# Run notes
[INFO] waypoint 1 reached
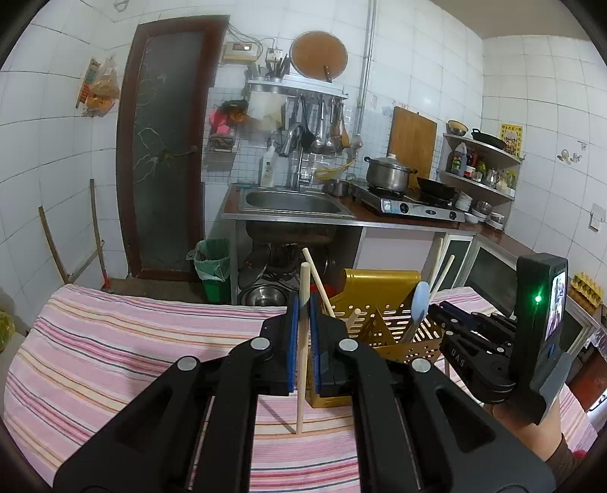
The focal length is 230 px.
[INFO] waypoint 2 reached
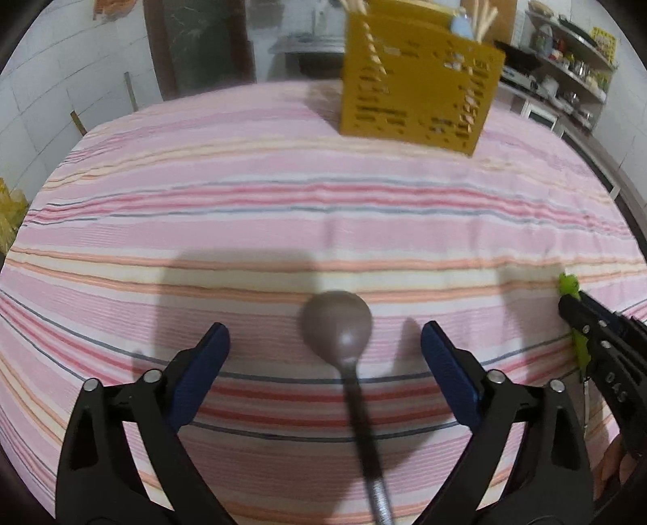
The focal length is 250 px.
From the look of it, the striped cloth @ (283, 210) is 16.4 centimeters from the camera.
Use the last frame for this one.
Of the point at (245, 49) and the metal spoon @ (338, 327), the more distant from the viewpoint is the point at (245, 49).
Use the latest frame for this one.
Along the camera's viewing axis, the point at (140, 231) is 15.3 centimeters out.
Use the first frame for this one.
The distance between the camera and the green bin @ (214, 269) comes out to 114.4 centimeters.
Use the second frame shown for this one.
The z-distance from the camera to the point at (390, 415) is 9.6 centimeters.
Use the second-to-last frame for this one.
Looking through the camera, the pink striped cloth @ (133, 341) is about 26.4 centimeters away.
